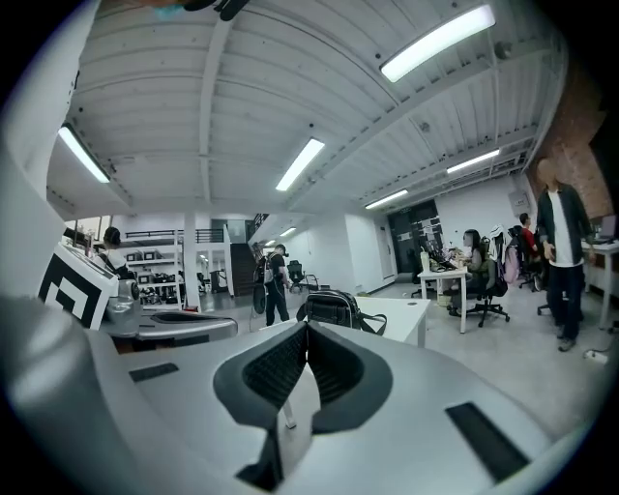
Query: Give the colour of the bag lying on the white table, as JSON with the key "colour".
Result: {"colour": "black"}
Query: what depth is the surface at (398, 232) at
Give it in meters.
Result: about 4.49 meters
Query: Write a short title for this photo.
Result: Gripper's View of a Busy Workshop Office
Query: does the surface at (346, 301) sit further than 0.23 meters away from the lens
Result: yes
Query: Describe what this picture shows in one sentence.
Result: A fisheye view past a gripper's jaws shows a large indoor workspace with white desks, shelves, long ceiling lights and several people standing or sitting.
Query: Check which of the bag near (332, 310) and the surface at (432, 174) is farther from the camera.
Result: the surface at (432, 174)
